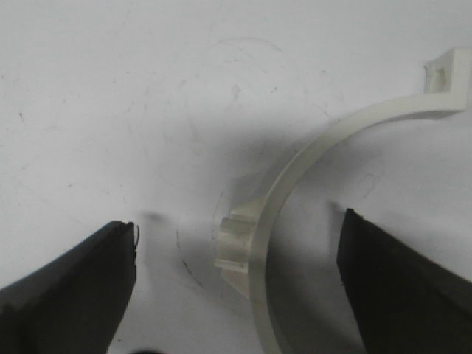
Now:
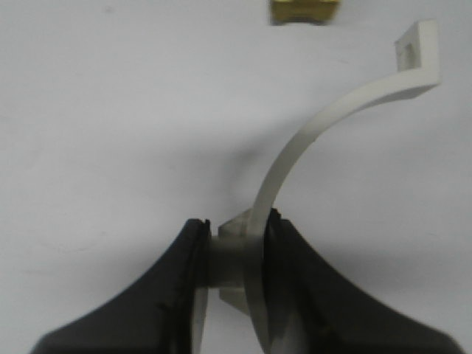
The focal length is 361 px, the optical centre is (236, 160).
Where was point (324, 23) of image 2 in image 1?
out of view
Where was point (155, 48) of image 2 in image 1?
out of view
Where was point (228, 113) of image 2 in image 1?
out of view
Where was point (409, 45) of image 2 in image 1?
moved
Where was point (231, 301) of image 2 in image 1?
moved
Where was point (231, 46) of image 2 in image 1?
out of view
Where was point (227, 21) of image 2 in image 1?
out of view
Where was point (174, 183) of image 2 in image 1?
out of view
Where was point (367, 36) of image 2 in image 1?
out of view
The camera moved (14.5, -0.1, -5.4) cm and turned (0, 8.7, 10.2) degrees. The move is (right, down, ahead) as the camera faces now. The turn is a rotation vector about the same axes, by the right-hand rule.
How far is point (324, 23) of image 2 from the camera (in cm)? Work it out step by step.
Same point in image 1: out of view, so can't triangulate
Depth ≈ 21.1 cm
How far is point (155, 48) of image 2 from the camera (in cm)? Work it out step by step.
Same point in image 1: out of view, so can't triangulate
Depth ≈ 20.4 cm
